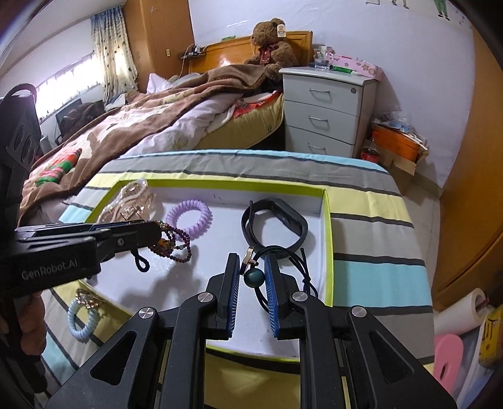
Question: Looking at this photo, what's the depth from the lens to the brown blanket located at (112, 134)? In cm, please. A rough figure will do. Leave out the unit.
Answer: 62

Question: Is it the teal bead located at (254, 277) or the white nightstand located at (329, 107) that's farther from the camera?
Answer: white nightstand

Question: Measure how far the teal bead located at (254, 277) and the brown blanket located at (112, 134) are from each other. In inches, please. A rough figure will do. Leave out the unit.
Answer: 34

